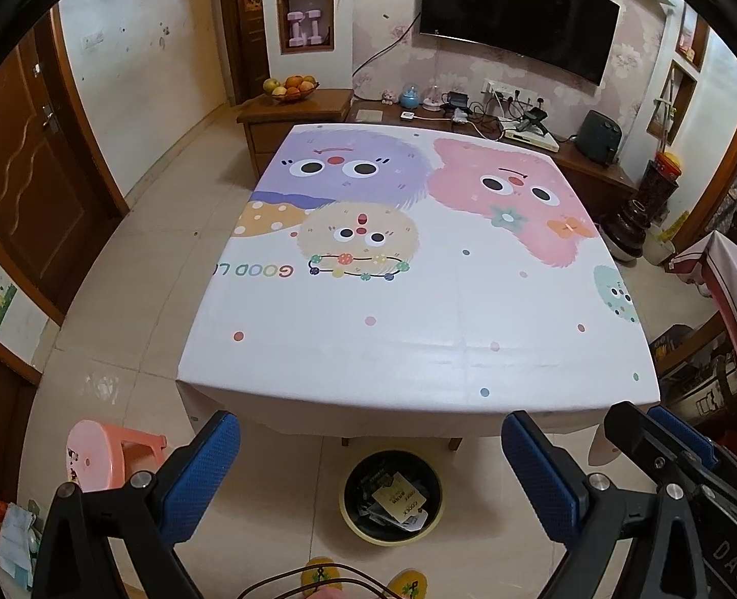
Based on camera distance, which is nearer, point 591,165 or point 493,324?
point 493,324

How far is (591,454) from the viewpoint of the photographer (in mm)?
426

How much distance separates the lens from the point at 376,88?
4.898 feet

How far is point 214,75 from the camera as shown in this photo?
216.6 cm

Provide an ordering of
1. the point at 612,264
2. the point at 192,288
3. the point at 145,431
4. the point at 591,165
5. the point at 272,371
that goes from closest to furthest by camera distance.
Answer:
the point at 272,371 < the point at 612,264 < the point at 145,431 < the point at 192,288 < the point at 591,165

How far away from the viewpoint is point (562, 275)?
1.352ft

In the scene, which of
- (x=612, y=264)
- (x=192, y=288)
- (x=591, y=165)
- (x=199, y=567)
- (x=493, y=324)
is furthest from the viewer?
(x=591, y=165)

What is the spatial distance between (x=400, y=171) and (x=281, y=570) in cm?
104.6

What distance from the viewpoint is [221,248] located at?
132.6 cm

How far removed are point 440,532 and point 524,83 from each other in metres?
2.119

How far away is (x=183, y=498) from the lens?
0.062 metres

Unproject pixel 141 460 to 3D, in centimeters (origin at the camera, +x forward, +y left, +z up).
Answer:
(74.5, 76.7, -52.1)

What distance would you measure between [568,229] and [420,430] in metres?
0.440

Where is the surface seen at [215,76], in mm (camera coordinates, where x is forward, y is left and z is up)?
(2187, 1443, 2173)

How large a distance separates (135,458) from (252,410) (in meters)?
0.877

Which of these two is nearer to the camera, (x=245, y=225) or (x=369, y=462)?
(x=245, y=225)

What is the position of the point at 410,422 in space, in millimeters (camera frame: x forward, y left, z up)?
(320, -45, -132)

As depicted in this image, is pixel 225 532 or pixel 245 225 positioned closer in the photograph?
pixel 245 225

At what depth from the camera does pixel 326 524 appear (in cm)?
71.5

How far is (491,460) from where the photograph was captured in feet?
2.700

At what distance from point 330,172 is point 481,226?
27.9 cm

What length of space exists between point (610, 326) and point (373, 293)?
352 mm

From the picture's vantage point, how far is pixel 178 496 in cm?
6.0
